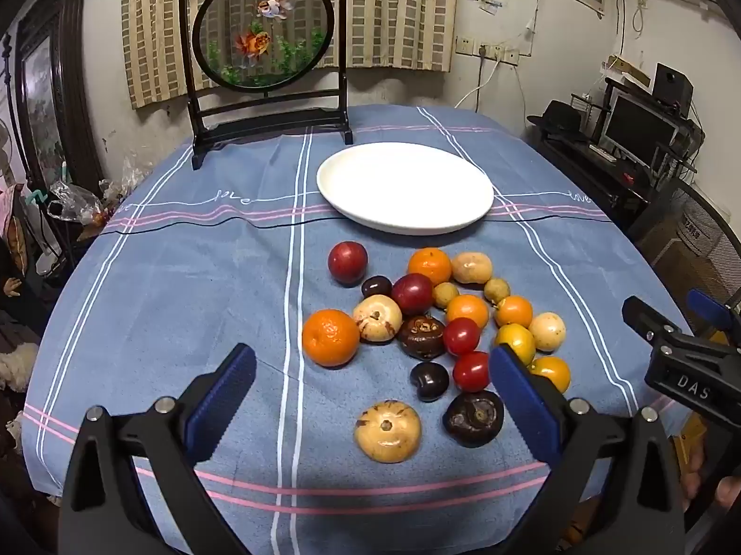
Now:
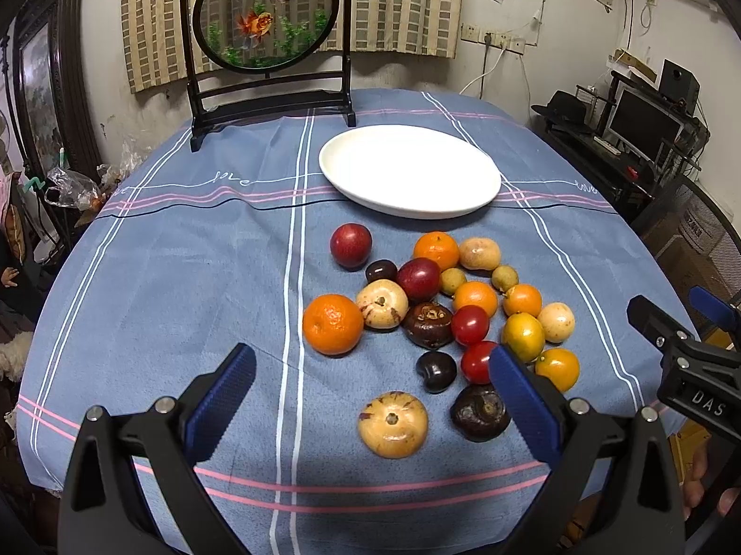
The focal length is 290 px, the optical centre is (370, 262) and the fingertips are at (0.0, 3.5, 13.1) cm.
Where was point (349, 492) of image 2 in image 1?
[346, 494]
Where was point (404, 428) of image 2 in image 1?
[398, 434]
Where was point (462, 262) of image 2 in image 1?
[454, 276]
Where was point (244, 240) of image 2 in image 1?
[245, 257]
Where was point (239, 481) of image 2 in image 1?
[241, 485]
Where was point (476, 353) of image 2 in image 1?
[467, 363]
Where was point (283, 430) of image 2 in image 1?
[284, 437]
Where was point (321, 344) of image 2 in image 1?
[319, 356]
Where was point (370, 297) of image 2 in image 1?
[365, 311]
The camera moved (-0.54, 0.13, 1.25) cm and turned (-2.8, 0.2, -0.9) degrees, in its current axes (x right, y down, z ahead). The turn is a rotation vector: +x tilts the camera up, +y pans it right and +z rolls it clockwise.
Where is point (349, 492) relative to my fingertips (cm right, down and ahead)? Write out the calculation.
In image 1: (346, 494)
Lens distortion: too large to triangulate
Depth by eye: about 13.9 cm
Right of the camera: about -1.3 cm
Down from the camera: about 14.5 cm
Offset = (right, down, depth) - fingertips = (-1.3, 14.5, 13.9) - (0.0, 3.5, 13.1) = (-1.3, 11.0, 0.8) cm
Between the fingers? no
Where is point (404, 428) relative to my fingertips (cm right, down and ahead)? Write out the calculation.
In image 1: (398, 434)
Lens distortion: too large to triangulate
Depth by eye: about 15.6 cm
Right of the camera: about 2.1 cm
Down from the camera: about 10.2 cm
Offset = (right, down, depth) - fingertips = (2.1, 10.2, 15.6) - (0.0, 3.5, 13.1) = (2.1, 6.7, 2.5) cm
Between the fingers? no
